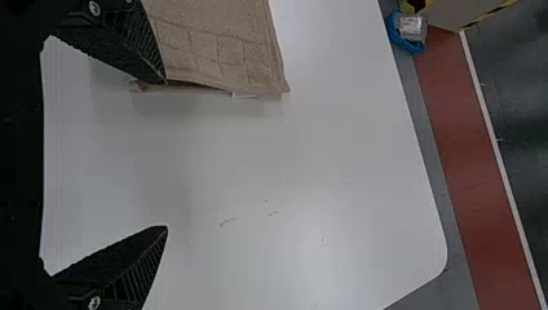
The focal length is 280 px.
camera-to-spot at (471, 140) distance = 2.19 m
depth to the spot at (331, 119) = 0.34 m
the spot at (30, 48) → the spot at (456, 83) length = 2.74 m
